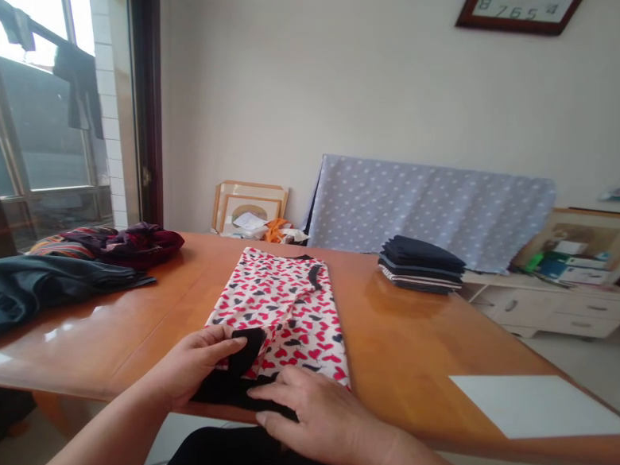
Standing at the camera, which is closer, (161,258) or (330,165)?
(161,258)

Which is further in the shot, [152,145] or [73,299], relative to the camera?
[152,145]

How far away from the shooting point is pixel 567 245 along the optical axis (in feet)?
6.804

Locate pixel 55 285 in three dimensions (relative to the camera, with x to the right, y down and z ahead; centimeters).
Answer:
(-48.7, 13.5, 40.6)

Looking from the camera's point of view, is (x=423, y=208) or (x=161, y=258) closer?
(x=161, y=258)

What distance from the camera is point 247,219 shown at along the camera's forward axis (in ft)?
5.484

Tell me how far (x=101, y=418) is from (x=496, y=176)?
198.4cm

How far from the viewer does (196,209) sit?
67.75 inches

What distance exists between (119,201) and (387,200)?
1662 mm

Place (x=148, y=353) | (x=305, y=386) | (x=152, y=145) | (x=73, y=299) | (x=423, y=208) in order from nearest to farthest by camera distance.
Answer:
(x=305, y=386) < (x=148, y=353) < (x=73, y=299) < (x=152, y=145) < (x=423, y=208)

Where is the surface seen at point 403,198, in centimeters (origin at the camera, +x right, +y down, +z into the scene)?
(52.8, -26.0, 161.6)

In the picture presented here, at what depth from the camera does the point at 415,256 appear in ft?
2.500

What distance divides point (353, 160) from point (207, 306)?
1304 mm

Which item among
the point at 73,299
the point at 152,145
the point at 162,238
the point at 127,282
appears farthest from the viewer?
the point at 152,145

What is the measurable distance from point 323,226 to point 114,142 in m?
1.348

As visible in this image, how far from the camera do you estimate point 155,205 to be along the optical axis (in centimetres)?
148.1

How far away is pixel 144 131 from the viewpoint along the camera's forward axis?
1233 mm

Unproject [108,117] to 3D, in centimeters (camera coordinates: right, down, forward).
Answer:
(-107.5, -81.7, 123.9)

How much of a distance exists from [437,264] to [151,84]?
5.336 ft

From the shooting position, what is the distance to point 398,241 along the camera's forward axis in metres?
0.856

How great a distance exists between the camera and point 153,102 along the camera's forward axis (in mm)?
1236

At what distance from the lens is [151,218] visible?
1.497 meters

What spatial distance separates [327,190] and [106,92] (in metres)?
1.323
